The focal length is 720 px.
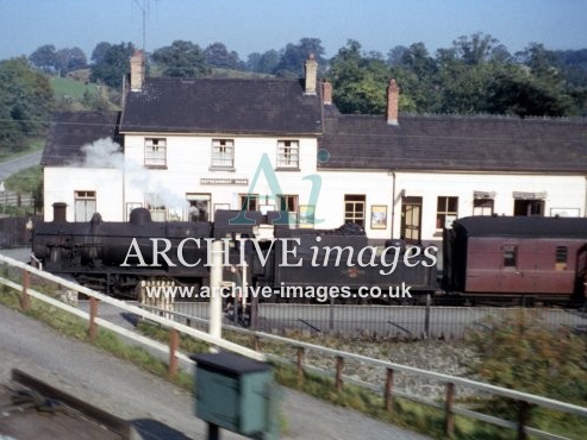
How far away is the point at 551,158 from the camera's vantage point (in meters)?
29.9

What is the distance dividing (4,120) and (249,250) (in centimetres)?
2779

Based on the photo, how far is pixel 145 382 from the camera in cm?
846

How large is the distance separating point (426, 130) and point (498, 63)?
38.1 meters

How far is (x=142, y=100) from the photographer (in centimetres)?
2930

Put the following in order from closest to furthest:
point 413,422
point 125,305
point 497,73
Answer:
point 413,422 → point 125,305 → point 497,73

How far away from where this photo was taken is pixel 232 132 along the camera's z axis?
27.4 m

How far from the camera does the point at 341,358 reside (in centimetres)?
891

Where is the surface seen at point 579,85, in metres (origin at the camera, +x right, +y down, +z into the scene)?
(19.72, -9.33, 50.16)

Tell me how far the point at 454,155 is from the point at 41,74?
141 ft

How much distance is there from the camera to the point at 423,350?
696 inches

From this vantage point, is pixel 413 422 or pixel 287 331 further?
pixel 287 331

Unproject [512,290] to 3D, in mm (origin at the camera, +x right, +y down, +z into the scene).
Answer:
(6660, 2156, 21955)

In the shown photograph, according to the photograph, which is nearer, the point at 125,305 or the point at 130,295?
the point at 125,305

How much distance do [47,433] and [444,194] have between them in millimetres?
24873

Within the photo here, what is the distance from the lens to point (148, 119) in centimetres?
2816

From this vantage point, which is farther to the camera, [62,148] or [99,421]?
[62,148]

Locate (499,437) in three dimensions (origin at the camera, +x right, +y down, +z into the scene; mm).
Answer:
(2027, 2140, 7084)

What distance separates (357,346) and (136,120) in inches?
585

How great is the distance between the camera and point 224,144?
91.0ft

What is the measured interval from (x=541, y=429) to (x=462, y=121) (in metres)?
26.0

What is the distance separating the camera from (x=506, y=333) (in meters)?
8.37

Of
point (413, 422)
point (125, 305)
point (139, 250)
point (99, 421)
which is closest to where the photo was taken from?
point (99, 421)
